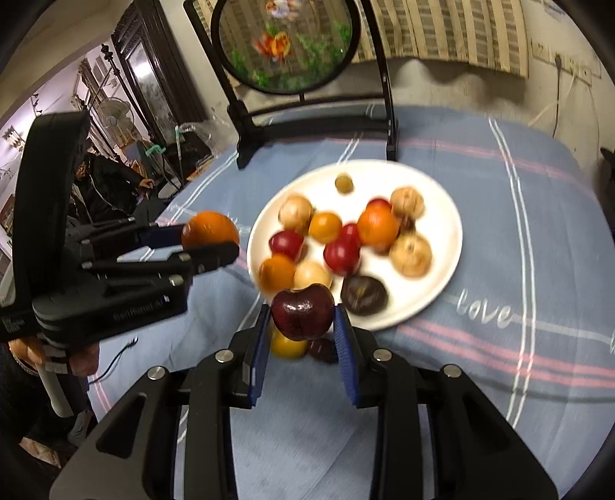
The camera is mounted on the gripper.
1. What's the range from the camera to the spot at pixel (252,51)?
Its depth is about 13.1 in.
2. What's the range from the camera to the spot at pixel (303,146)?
Its depth is about 18.9 in.
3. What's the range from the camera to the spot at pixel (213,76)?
Its depth is about 43.4 in.
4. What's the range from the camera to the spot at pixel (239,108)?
Its depth is about 18.4 in.
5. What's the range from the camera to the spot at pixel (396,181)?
Its depth is about 11.9 in.
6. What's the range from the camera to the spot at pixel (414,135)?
Its depth is about 15.3 in.
